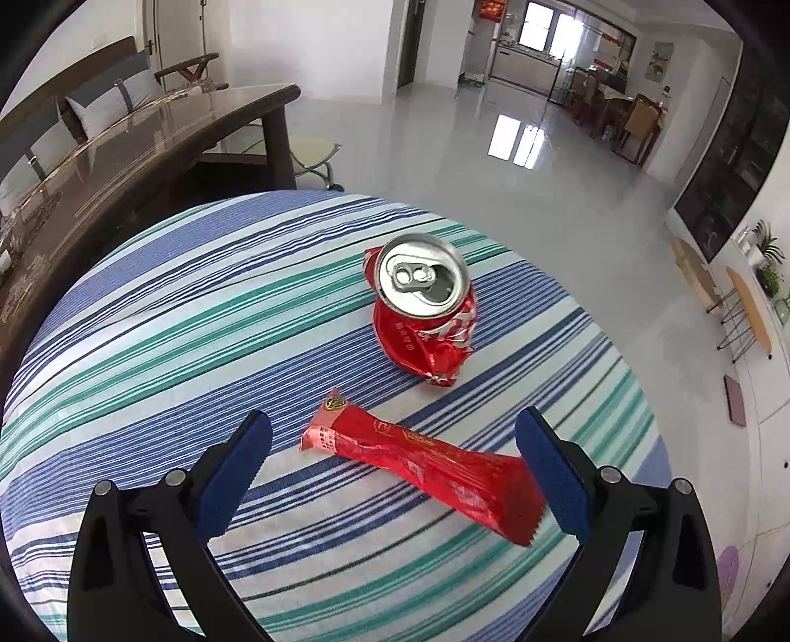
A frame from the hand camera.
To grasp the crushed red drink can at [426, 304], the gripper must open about 6cm.
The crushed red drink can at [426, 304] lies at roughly 16cm from the camera.
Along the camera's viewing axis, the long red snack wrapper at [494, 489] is 11cm out.
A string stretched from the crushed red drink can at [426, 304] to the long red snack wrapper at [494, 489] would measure 10cm.
